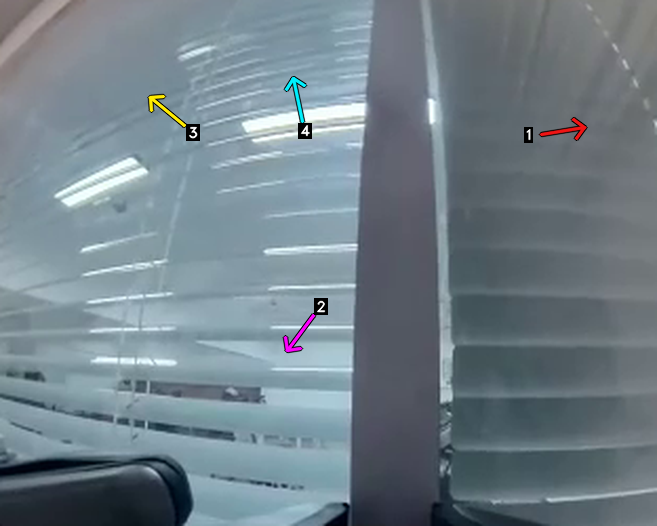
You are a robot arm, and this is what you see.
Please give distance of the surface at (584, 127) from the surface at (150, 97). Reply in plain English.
Close to 0.395 m.
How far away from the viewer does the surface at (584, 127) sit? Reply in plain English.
The depth is 0.162 m.
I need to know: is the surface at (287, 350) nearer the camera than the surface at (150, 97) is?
yes
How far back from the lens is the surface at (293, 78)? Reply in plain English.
I'd say 0.263 m.
